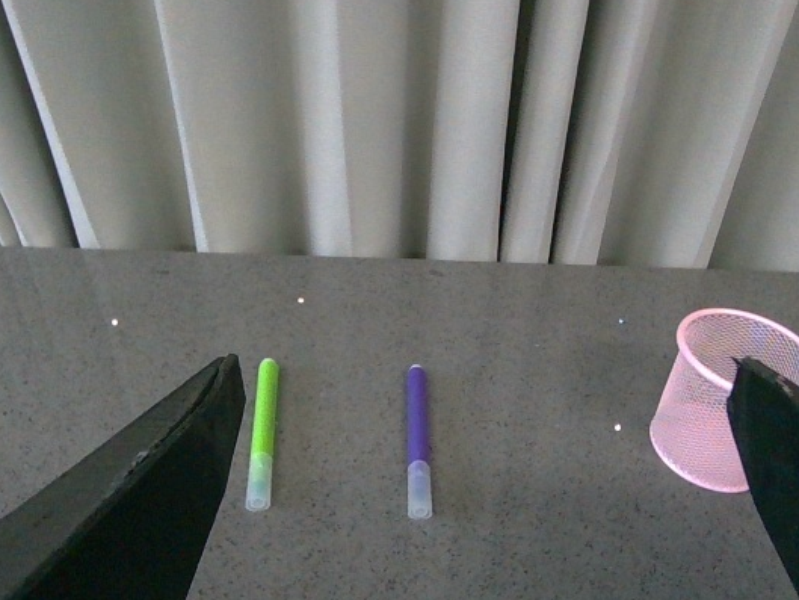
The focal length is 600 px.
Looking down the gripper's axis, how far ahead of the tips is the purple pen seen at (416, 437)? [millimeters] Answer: 238 mm
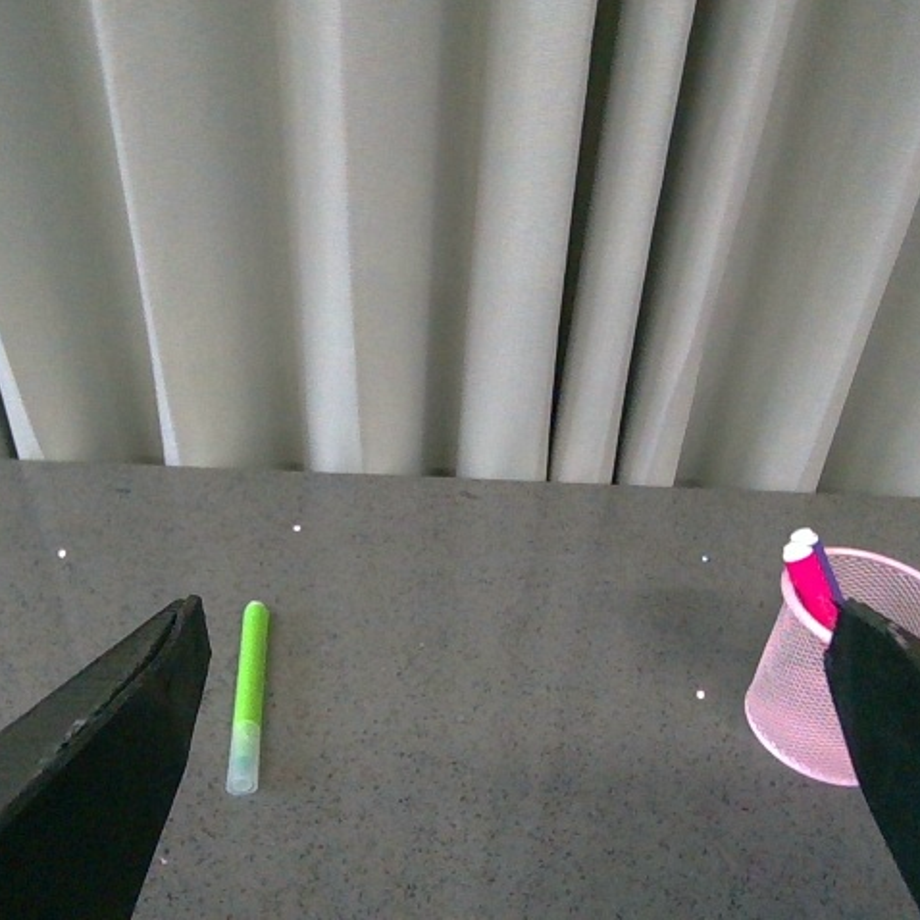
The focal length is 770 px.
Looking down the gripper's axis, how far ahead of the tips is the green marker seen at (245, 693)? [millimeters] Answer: 234 mm
